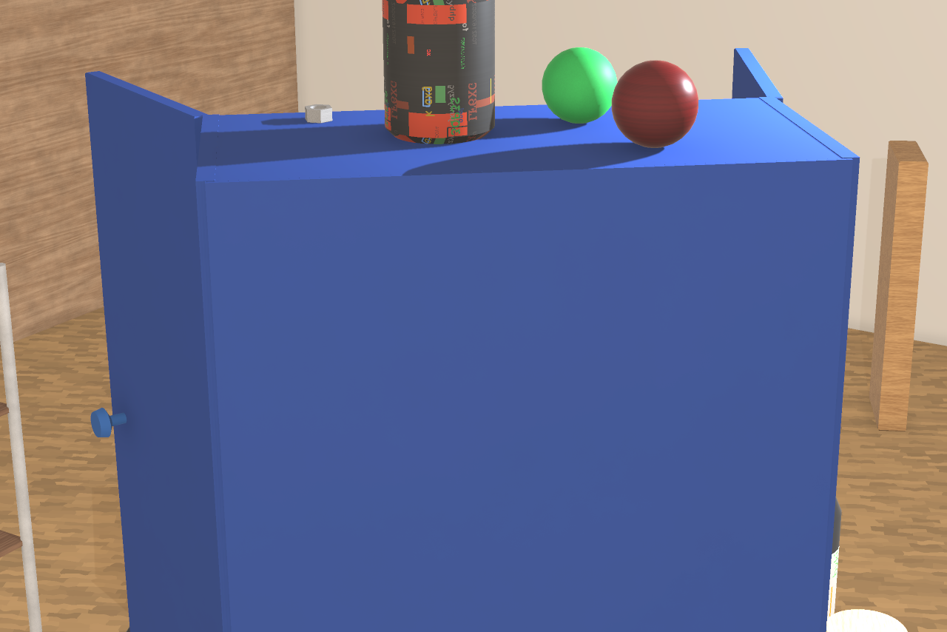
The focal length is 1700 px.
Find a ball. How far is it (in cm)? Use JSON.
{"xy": [655, 103], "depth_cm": 117.4}
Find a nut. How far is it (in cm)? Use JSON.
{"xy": [318, 113], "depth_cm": 129.0}
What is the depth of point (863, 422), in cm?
439.1
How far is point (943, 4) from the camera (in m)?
4.655
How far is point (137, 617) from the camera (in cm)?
164.1
